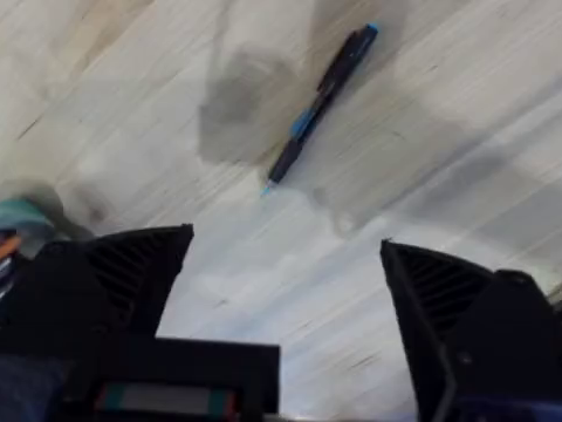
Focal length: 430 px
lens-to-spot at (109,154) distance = 32.9cm
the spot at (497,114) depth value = 31.3cm
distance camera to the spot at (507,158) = 32.6cm
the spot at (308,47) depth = 29.7cm
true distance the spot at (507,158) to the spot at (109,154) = 30.4cm
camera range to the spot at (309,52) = 29.8cm
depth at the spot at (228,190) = 34.0cm
